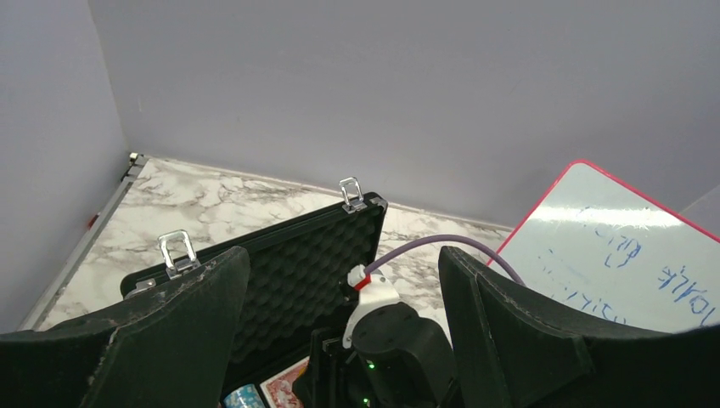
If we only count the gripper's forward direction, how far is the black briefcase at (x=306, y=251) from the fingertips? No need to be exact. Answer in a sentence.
Along the tool axis, the black briefcase at (x=306, y=251) sits beyond the tool tip by 6 inches.
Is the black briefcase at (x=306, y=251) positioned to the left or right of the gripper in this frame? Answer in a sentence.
The side of the gripper that the black briefcase at (x=306, y=251) is on is the left.
